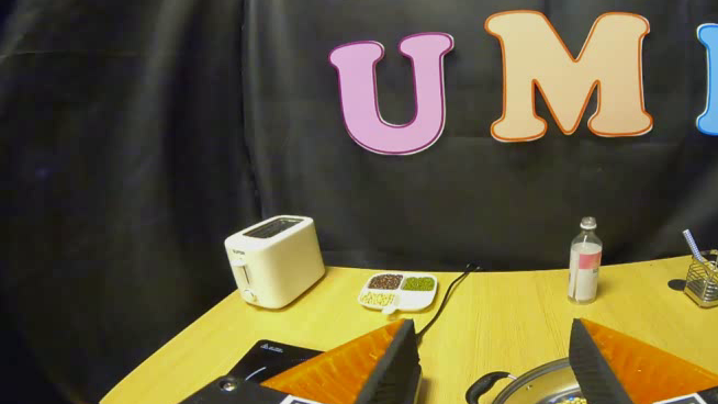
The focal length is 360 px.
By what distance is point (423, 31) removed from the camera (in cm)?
65.8

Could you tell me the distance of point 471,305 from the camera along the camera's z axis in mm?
613

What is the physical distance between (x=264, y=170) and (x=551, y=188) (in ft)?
2.36

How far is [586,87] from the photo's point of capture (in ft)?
1.74

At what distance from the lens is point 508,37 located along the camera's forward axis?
57.4 centimetres

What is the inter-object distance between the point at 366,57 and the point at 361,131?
190mm

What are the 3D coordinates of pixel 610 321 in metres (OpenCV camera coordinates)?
(0.393, 0.244, 0.445)

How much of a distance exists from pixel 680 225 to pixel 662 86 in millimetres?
372

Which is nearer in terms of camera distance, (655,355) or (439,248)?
(655,355)

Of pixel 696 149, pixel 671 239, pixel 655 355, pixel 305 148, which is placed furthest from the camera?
pixel 305 148

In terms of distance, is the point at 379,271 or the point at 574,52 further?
the point at 379,271

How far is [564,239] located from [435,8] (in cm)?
64.7

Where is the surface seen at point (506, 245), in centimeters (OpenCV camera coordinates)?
(32.0, 11.4, 72.3)

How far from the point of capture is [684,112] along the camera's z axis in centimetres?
45.1

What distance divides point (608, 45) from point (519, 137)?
28.7cm

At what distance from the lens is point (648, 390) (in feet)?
0.22

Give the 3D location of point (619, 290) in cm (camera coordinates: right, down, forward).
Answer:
(47.7, 21.2, 51.8)

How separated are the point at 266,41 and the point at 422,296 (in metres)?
0.81

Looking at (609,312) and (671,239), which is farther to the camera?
(671,239)

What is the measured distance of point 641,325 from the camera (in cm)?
40.3

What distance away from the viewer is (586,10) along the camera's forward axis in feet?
1.59

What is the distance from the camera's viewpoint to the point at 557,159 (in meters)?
0.61

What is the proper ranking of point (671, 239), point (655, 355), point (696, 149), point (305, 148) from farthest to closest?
point (305, 148)
point (671, 239)
point (696, 149)
point (655, 355)
